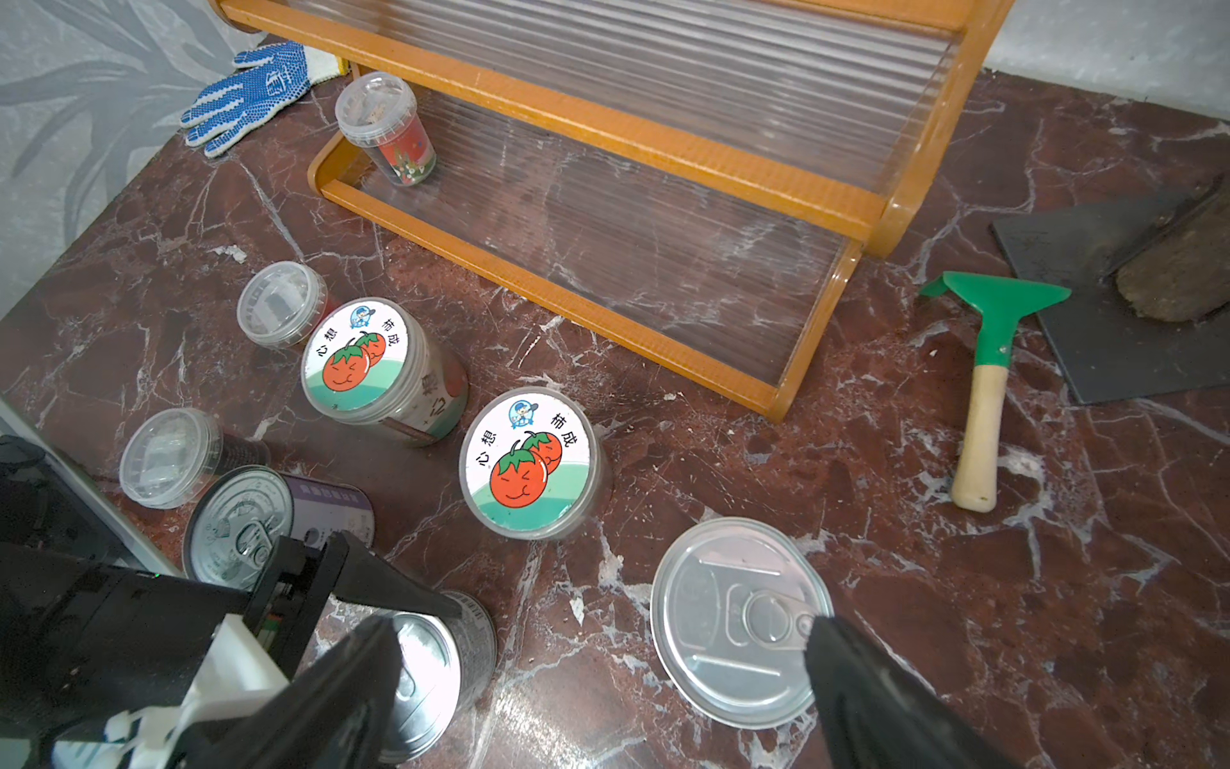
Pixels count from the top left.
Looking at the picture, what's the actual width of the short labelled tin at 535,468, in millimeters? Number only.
82
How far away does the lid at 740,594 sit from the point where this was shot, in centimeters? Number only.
18.8
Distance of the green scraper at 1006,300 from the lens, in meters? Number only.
0.287
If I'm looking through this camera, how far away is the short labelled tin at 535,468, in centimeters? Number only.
25.1
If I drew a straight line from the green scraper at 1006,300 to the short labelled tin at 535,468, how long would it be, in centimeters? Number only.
32.6
